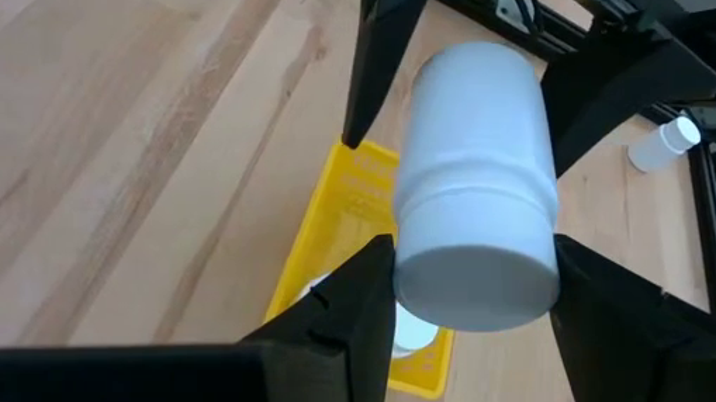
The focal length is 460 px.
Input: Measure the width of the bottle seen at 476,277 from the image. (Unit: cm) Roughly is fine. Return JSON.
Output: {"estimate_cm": 4}
